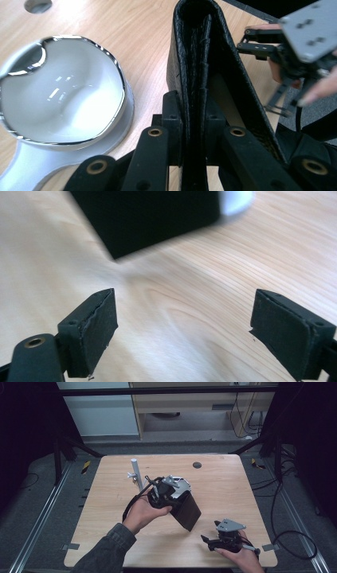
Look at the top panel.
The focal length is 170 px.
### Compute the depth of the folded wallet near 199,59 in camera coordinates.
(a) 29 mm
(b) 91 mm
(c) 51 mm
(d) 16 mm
(b)

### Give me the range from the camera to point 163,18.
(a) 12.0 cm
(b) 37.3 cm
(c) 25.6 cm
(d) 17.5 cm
(b)

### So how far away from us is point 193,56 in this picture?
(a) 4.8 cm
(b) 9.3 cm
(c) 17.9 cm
(b)

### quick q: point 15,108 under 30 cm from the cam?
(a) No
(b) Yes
(b)

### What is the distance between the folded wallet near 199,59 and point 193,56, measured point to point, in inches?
0.2 in

